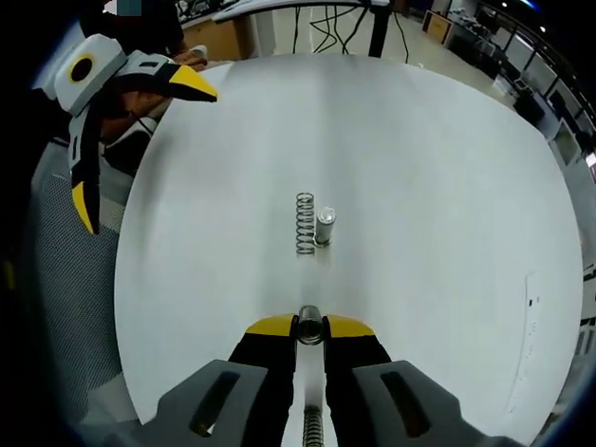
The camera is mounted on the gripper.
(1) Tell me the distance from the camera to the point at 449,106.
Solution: 23.4 centimetres.
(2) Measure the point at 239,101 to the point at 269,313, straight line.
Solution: 27.9 centimetres.
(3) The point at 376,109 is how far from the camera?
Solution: 22.6 centimetres.
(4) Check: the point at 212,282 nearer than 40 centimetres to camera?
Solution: Yes.
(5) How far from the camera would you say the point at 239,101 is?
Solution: 24.8 centimetres.
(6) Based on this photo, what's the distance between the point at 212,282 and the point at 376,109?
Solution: 28.4 centimetres.
